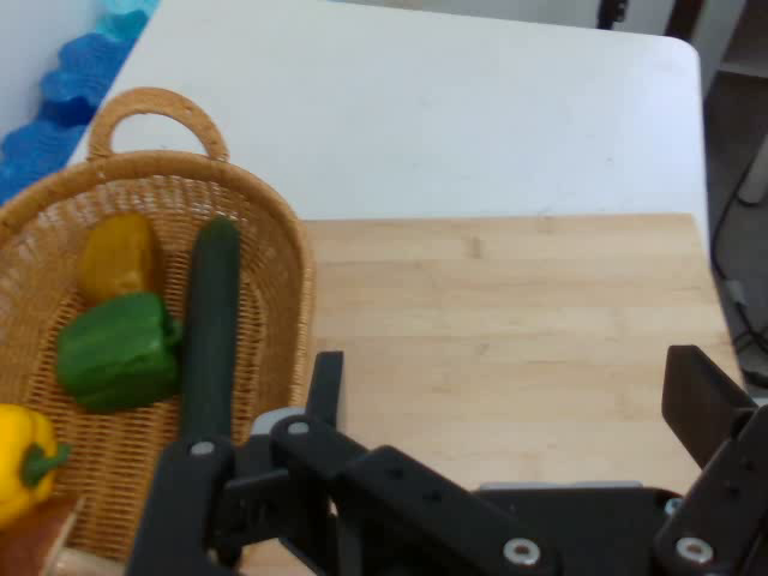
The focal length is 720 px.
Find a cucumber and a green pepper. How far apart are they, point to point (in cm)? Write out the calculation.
Cucumber: pixel (209, 348), depth: about 50.4 cm
Green pepper: pixel (115, 365), depth: about 48.5 cm
Difference in the image plane: about 5.8 cm
Depth difference = 50.4 - 48.5 = 1.9 cm
Total distance = sqrt(difference in the image plane^2 + depth difference^2) = sqrt(5.8^2 + 1.9^2) = 6.1 cm
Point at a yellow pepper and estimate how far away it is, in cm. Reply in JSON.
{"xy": [121, 261], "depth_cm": 54.3}
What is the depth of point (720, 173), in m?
1.772
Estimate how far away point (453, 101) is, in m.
0.729
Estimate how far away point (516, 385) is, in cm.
54.3
